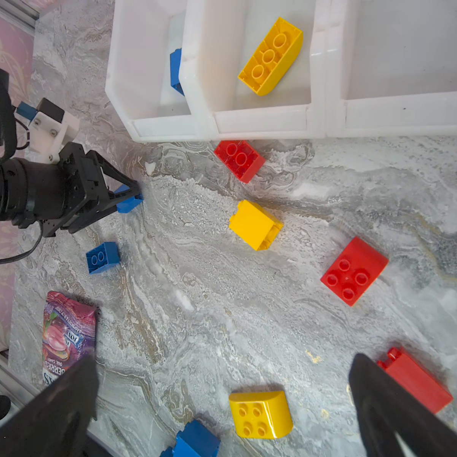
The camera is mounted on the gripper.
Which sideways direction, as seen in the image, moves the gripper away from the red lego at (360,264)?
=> Left.
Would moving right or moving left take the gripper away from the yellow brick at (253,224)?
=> Left.
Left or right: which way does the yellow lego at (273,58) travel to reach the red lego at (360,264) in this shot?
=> Right.
